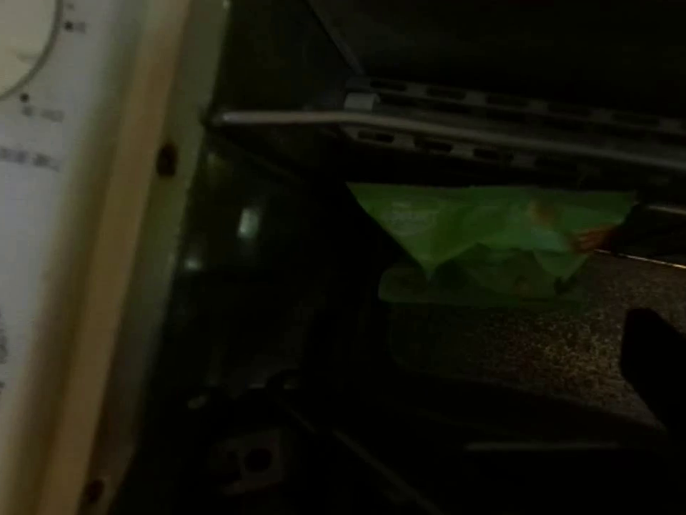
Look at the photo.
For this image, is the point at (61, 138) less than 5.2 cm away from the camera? no
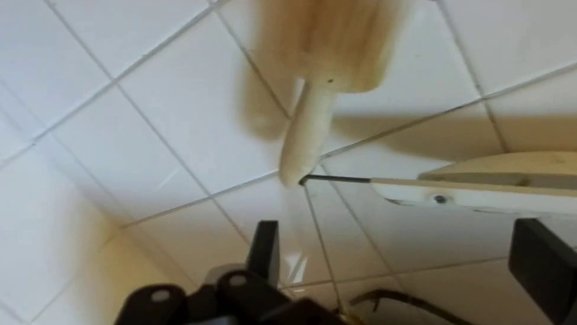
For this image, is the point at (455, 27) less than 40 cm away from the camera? yes
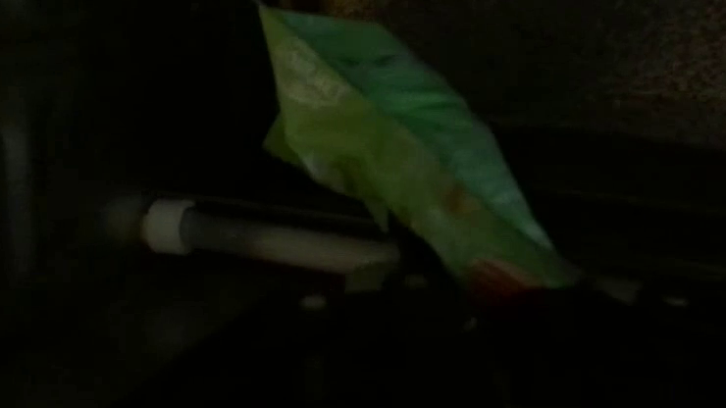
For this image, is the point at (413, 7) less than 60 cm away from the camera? yes
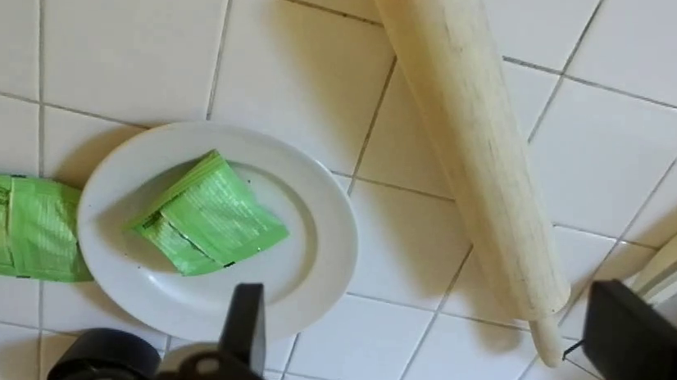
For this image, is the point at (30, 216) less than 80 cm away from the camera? yes
